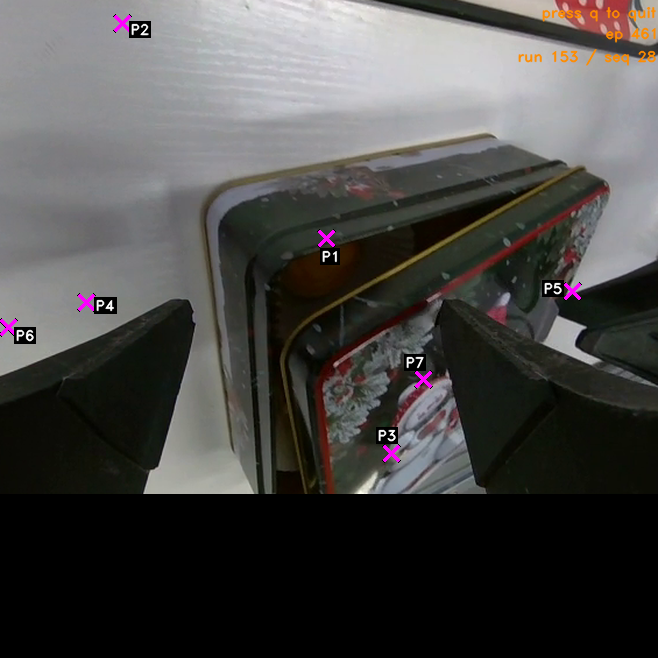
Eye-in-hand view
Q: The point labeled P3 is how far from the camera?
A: 19.6 cm
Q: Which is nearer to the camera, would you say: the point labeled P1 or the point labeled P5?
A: The point labeled P1
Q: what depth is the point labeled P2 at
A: 13.4 cm
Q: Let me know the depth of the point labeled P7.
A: 17.9 cm
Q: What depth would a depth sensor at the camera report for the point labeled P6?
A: 15.6 cm
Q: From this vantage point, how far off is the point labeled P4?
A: 16.7 cm
